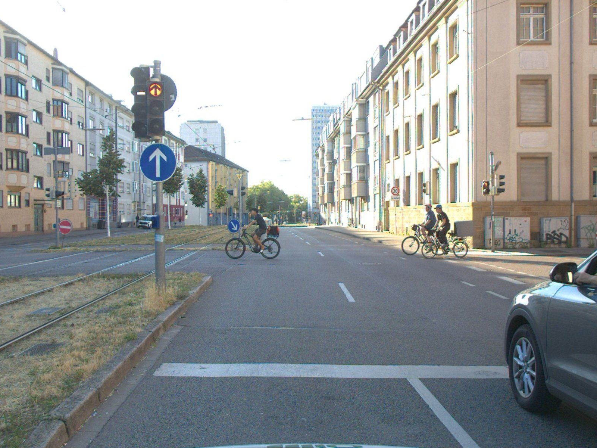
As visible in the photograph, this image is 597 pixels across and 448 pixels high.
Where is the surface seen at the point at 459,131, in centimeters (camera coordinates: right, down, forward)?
(787, -430, 2962)

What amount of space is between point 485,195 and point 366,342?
21.9 meters

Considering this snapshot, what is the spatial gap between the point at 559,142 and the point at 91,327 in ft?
83.1

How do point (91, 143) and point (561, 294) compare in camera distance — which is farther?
point (91, 143)

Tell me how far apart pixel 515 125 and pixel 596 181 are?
4577mm

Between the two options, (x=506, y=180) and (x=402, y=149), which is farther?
(x=402, y=149)

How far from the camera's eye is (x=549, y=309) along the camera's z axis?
4620 millimetres

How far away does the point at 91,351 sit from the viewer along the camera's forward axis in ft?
20.2

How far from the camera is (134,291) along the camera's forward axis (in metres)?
11.3

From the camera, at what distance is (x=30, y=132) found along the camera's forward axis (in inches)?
2004

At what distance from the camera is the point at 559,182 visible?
2780 cm

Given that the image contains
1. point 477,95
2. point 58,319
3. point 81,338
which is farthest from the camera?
point 477,95

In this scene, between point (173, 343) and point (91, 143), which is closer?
point (173, 343)

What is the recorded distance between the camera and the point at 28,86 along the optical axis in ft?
166

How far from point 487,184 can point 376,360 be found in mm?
20642

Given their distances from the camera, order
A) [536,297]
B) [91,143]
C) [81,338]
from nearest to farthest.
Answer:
[536,297]
[81,338]
[91,143]

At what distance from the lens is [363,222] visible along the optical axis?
190 ft

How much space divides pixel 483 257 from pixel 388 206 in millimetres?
25650

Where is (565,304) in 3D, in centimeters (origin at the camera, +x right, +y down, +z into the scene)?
(193, 55, 442)

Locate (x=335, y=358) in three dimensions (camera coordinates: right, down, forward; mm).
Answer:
(412, 1407, 6633)

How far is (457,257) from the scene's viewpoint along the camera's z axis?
72.9 ft

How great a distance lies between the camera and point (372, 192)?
52870 mm

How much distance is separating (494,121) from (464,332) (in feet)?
69.9
